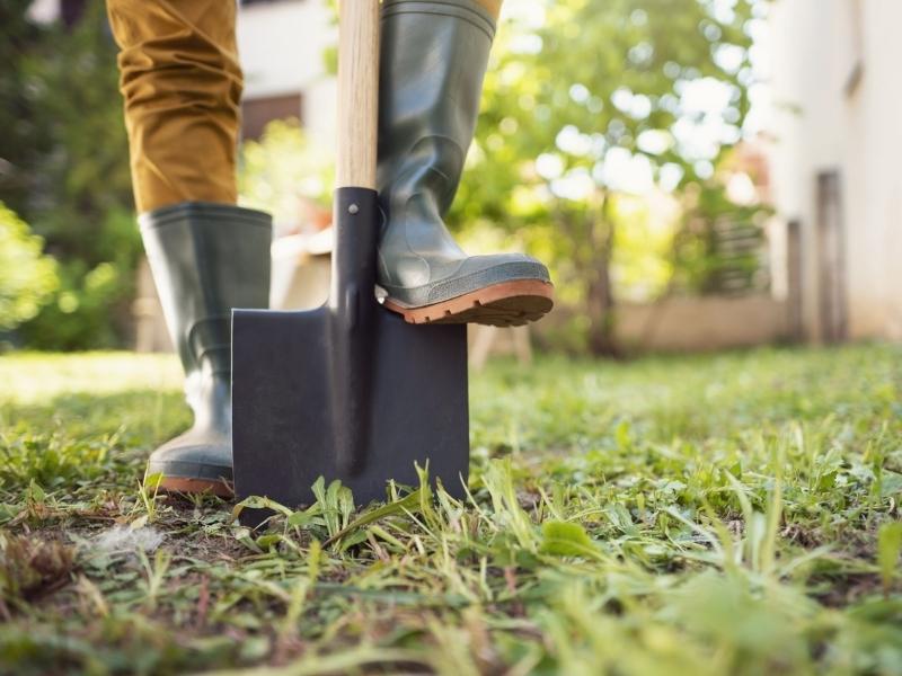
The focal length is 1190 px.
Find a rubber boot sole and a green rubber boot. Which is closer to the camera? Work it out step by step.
Rubber boot sole: pixel (486, 304), depth ~ 106.4 cm
Green rubber boot: pixel (202, 323), depth ~ 125.6 cm
Depths: 106.4 < 125.6
Answer: rubber boot sole
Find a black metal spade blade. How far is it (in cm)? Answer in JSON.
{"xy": [345, 387], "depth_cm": 112.0}
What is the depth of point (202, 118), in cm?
128.8
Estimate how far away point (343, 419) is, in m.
1.121
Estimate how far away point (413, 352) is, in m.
1.150
